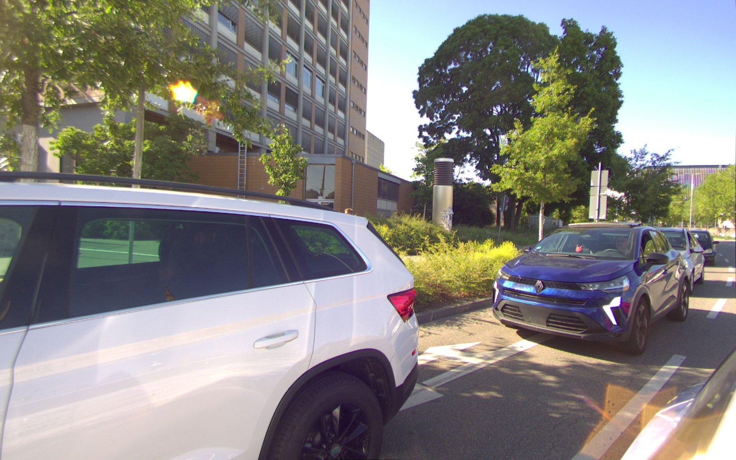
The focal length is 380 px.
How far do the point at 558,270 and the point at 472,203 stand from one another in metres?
37.6

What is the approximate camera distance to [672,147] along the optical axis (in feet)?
88.9

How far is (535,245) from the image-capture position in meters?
6.12

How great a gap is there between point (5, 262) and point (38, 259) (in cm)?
11

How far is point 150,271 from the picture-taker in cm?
276

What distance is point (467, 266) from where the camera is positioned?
25.8ft

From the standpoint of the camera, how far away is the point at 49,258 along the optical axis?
4.26ft

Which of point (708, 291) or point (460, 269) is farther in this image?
point (708, 291)

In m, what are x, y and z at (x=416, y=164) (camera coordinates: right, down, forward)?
(3.22, -3.58, 23.04)

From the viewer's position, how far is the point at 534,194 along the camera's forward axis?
36.1 feet

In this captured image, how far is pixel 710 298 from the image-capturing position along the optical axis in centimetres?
842

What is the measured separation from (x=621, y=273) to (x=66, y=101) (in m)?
6.36

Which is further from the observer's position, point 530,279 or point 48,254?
point 530,279

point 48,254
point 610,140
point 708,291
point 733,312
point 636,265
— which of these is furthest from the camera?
point 610,140

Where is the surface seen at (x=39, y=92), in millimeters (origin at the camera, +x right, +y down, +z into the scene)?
(-3306, -1311, 3884)

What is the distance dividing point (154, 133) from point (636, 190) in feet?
85.4

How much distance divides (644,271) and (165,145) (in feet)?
69.1

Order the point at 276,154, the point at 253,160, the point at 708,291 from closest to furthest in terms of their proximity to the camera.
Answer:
the point at 708,291 → the point at 276,154 → the point at 253,160

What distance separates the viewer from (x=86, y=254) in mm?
1349

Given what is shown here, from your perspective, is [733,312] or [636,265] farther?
[733,312]

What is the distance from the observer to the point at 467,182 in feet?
151

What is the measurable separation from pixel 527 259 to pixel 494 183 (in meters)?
7.33

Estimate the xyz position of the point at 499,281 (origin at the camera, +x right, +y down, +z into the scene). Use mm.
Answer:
(1977, 787, 5513)
